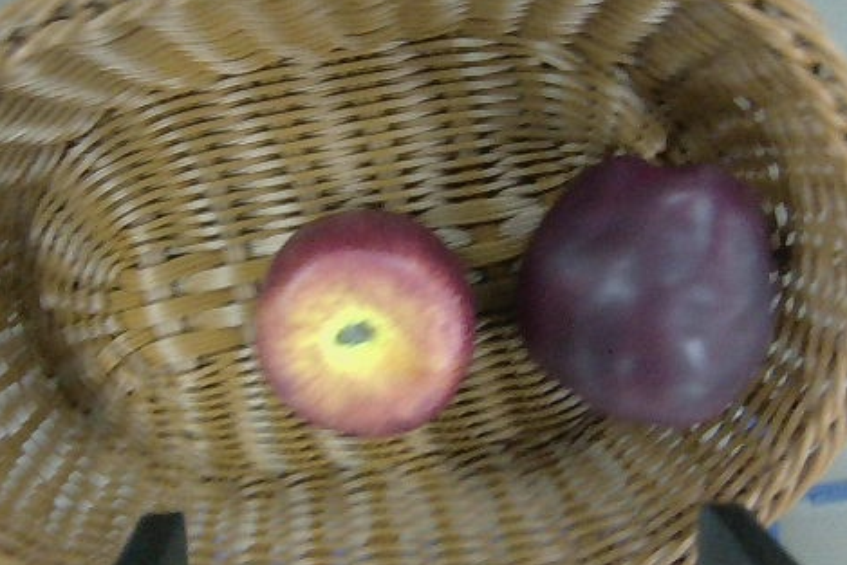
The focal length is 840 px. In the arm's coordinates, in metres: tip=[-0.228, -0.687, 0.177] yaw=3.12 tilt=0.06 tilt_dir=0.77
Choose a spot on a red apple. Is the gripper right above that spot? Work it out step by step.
Red apple: pixel (365, 314)
Going straight down, the gripper lands at: (427, 367)
Error right in the picture: about -0.018 m
Error up in the picture: about 0.017 m
Picture right, in the arm's axes = (cos(yaw), sin(yaw)) = (cos(3.12), sin(3.12)) = (-1.000, 0.022)
Picture up, in the arm's axes = (-sin(yaw), cos(yaw)) = (-0.022, -1.000)
Move = error right * picture right + error up * picture up = -0.018 * (-1.000, 0.022) + 0.017 * (-0.022, -1.000) = (0.018, -0.017) m
New position = tip + move = (-0.228, -0.687) + (0.018, -0.017) = (-0.210, -0.704) m
Distance to move = sqrt(0.018^2 + (-0.017)^2) = 0.025 m
Lined up (within 0.02 m)? 0.025 >= 0.02, so no
